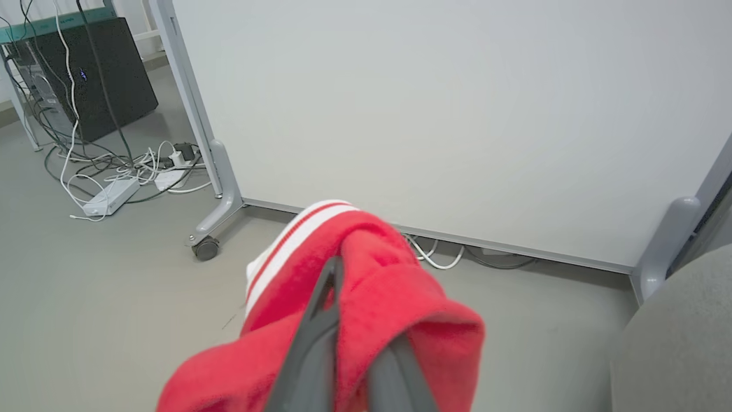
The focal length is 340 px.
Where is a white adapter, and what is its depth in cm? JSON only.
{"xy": [118, 191], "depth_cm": 113.5}
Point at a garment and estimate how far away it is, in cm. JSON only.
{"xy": [379, 307], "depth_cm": 7.0}
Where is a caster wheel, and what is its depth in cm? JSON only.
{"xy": [205, 251], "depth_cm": 84.9}
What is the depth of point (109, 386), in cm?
61.6
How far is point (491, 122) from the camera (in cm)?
57.4
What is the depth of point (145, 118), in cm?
179.9
